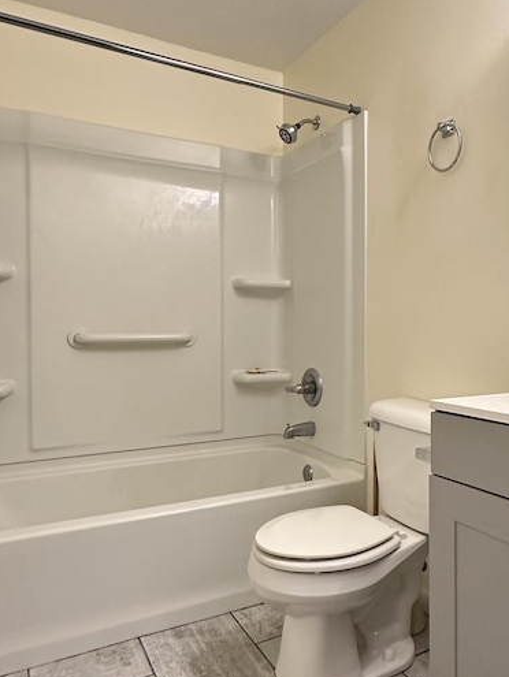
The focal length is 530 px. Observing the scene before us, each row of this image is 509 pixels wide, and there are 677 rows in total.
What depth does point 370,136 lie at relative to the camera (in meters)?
2.09

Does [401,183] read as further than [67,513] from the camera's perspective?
No

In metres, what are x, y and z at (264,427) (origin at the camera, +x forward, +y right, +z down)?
(2.76, 0.07, 0.46)

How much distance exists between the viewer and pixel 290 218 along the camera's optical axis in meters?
2.74

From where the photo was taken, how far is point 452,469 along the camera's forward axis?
107cm

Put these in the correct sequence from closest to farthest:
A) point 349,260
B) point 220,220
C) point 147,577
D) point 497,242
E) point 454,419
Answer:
point 454,419 < point 497,242 < point 147,577 < point 349,260 < point 220,220

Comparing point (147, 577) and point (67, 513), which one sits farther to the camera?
point (67, 513)

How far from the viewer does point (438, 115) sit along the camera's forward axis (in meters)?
1.74

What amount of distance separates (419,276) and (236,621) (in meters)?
1.37

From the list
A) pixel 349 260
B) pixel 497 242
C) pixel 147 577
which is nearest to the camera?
pixel 497 242

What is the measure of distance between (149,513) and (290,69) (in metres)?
2.20

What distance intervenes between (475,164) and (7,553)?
6.03ft

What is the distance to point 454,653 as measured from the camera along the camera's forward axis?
107cm

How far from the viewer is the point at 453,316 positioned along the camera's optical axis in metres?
1.69

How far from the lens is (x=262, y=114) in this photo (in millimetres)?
2800

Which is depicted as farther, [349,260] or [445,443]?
[349,260]

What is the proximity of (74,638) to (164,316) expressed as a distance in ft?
4.37

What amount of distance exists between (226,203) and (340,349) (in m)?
0.96

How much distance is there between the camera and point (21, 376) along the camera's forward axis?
7.71 ft

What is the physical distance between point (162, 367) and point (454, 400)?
5.68 ft

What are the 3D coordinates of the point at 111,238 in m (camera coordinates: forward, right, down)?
(2.49, -0.62, -0.45)

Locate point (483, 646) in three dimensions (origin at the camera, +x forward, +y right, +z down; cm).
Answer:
(100, 45, 60)

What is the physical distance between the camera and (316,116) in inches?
96.4
